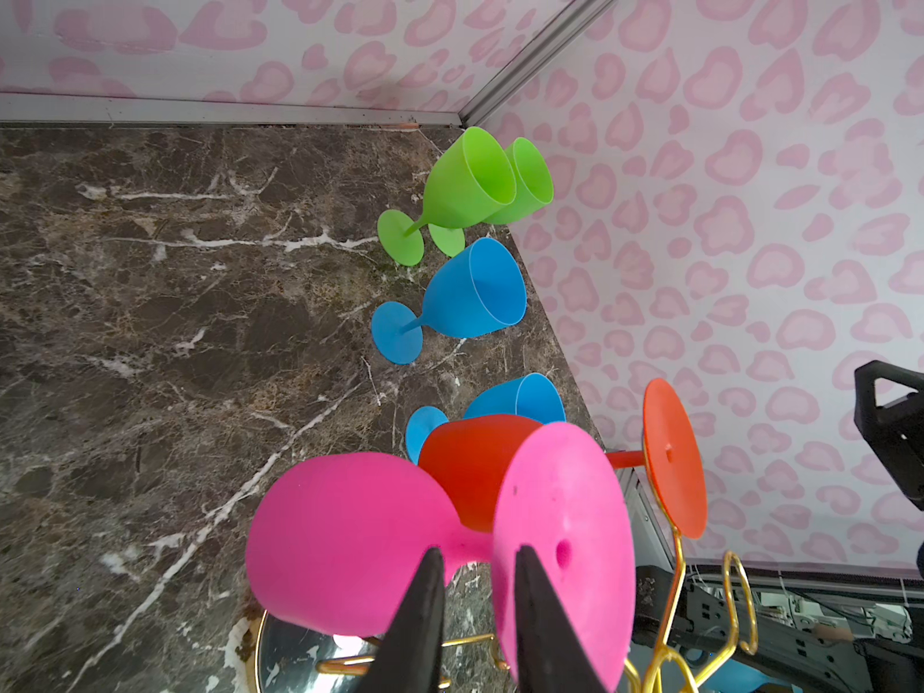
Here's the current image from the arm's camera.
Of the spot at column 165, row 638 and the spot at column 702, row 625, the spot at column 165, row 638 is lower.
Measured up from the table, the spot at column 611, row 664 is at 30.6 cm.
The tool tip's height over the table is 30.3 cm.
